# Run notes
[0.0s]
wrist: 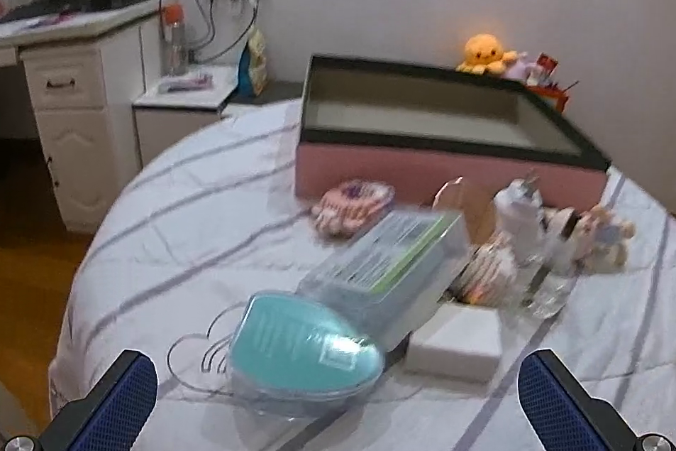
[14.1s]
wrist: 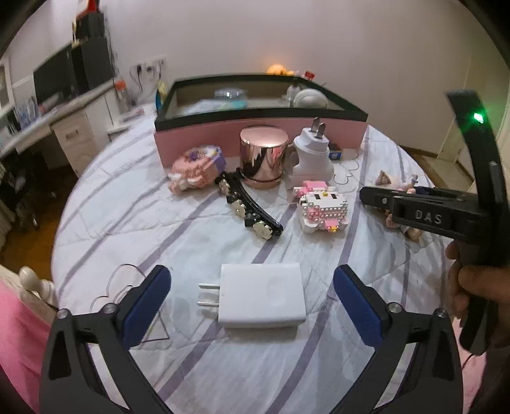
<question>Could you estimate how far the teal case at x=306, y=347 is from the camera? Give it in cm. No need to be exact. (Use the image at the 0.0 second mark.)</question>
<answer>Around 19 cm</answer>
